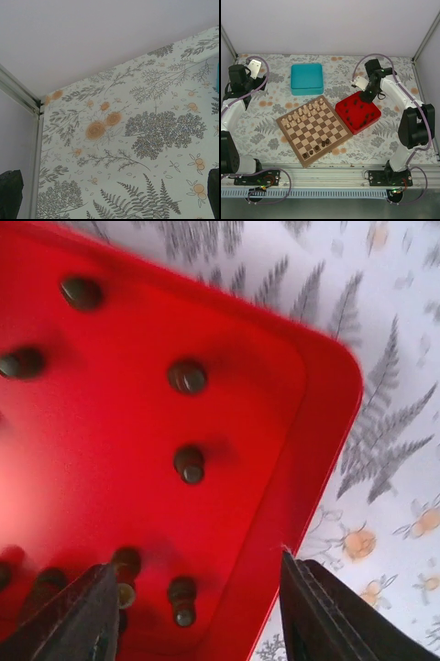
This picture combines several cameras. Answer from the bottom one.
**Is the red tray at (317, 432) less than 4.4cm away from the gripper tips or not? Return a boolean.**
False

